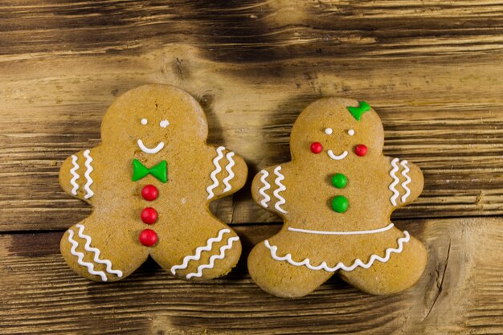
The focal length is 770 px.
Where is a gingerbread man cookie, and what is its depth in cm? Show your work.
Location: (337, 207)
Edge pixels: (330, 276), (345, 100)
Size in the image = √((345 - 330)² + (276 - 100)²) = 177 px
Real size ≈ 9.3 cm
Depth = focal length × real size / size in the image = 770 × 9.3 / 177 = 40.5 cm
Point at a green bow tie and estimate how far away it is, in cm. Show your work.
Location: (153, 170)
Edge pixels: (132, 169), (167, 172)
Size in the image = √((167 - 132)² + (172 - 169)²) = 35 px
Real size ≈ 1.8 cm
Depth = focal length × real size / size in the image = 770 × 1.8 / 35 = 39.6 cm
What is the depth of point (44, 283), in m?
0.417
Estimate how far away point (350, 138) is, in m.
0.408
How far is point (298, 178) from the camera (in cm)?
40.5
